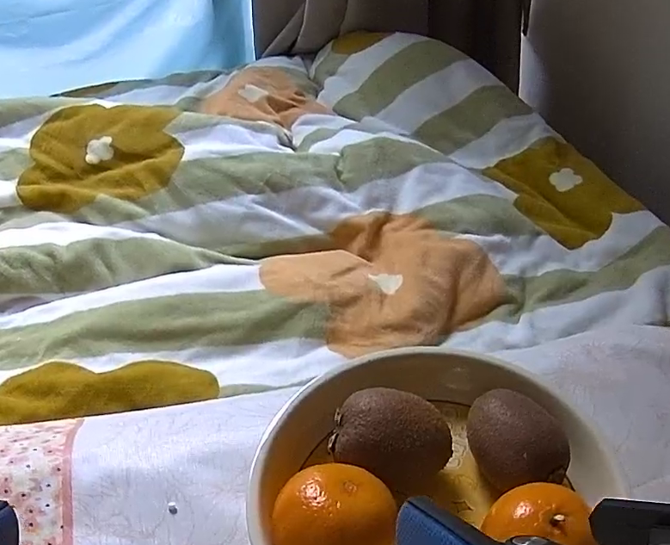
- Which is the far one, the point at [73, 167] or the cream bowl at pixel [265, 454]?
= point at [73, 167]
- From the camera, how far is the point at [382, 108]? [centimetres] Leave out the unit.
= 111.9
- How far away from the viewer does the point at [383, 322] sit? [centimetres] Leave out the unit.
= 69.9
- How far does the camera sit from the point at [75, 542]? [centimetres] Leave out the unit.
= 29.5
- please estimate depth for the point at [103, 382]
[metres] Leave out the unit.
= 0.613
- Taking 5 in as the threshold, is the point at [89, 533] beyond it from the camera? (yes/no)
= Yes
